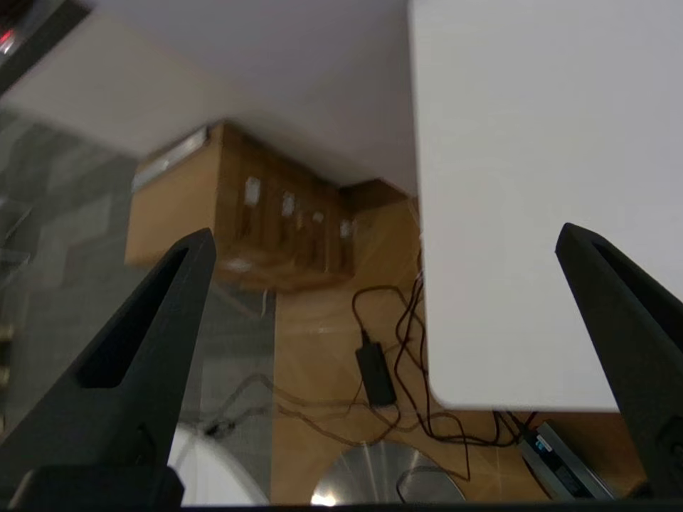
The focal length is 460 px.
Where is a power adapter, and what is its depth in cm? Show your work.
Position in the image: (371, 360)
Edge pixels: (362, 330), (384, 406)
Size in pixels = √((384 - 362)² + (406 - 330)²) = 79 px
Real size ≈ 25.0 cm
Distance = focal length × real size / size in pixels = 460 × 25.0 / 79 = 145.6 cm
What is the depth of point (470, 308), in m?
0.531
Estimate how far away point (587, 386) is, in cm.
44.5
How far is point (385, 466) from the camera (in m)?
1.368
